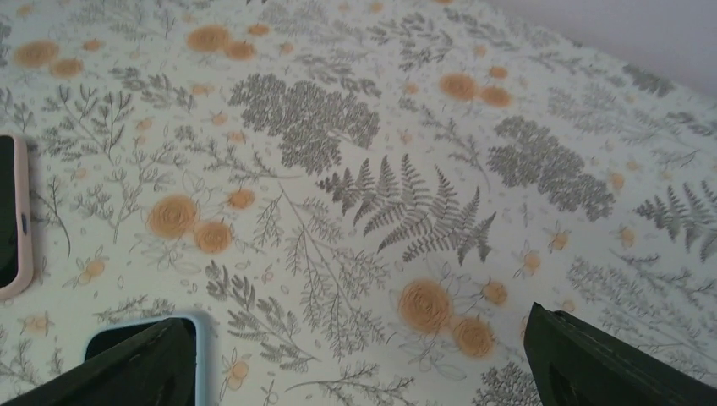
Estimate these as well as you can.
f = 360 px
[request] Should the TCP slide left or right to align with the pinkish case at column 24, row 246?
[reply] Left, I think.
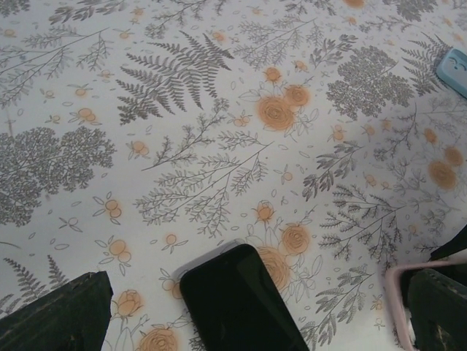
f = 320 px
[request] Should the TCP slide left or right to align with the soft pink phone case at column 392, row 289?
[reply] Right, I think.
